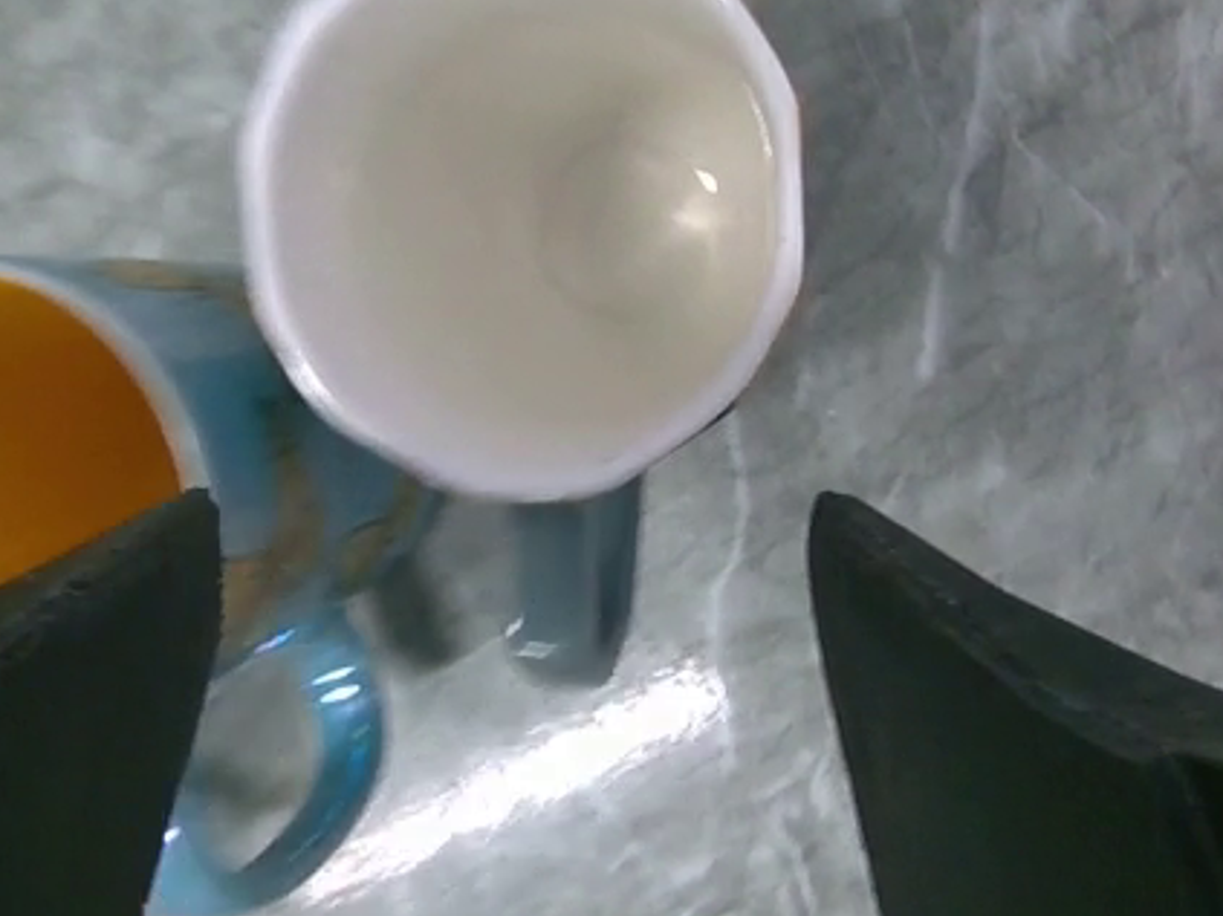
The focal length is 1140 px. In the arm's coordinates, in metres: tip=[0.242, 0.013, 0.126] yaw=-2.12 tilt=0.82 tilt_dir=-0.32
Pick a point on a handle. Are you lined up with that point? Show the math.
Handle: at (579, 547)
Going straight down, the gripper lands at: (539, 503)
Gap right in the image ≈ 0.002 m
Gap up in the image ≈ -0.009 m
Image right, in the arm's axes = (cos(yaw), sin(yaw)) = (cos(-2.12), sin(-2.12)) = (-0.522, -0.853)
Image up, in the arm's axes = (-sin(yaw), cos(yaw)) = (0.853, -0.522)
Move = gap right * image right + gap up * image up = 0.002 * (-0.522, -0.853) + (-0.009) * (0.853, -0.522) = (-0.009, 0.003) m
Goal = tip + move = (0.242, 0.013) + (-0.009, 0.003) = (0.233, 0.016) m
Length of the move = sqrt((-0.009)^2 + 0.003^2) = 0.009 m
Lined up (within 0.02 m)? 0.009 < 0.02, so yes
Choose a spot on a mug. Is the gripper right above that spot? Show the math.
Mug: at (432, 215)
Going straight down, the gripper lands at: (539, 503)
Gap right in the image ≈ -0.027 m
Gap up in the image ≈ 0.043 m
Image right, in the arm's axes = (cos(yaw), sin(yaw)) = (cos(-2.12), sin(-2.12)) = (-0.522, -0.853)
Image up, in the arm's axes = (-sin(yaw), cos(yaw)) = (0.853, -0.522)
Move = gap right * image right + gap up * image up = -0.027 * (-0.522, -0.853) + 0.043 * (0.853, -0.522) = (0.051, 0.001) m
Goal = tip + move = (0.242, 0.013) + (0.051, 0.001) = (0.293, 0.014) m
Length of the move = sqrt(0.051^2 + 0.001^2) = 0.051 m
Lined up (within 0.02 m)? 0.051 >= 0.02, so no
